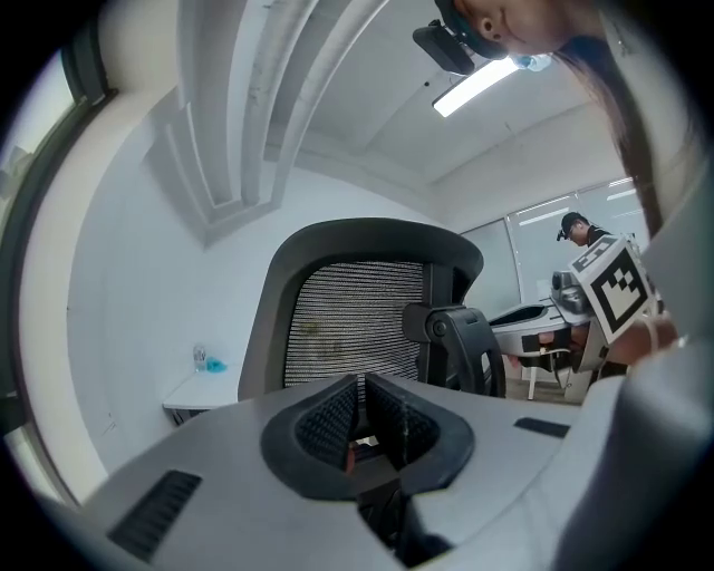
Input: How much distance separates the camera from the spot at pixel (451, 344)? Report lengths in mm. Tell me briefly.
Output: 114 mm or so.
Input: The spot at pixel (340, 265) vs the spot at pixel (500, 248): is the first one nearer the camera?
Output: Yes.
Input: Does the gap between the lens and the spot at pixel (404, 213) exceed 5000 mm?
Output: No.
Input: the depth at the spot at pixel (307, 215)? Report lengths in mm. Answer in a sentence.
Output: It's roughly 1325 mm from the lens.
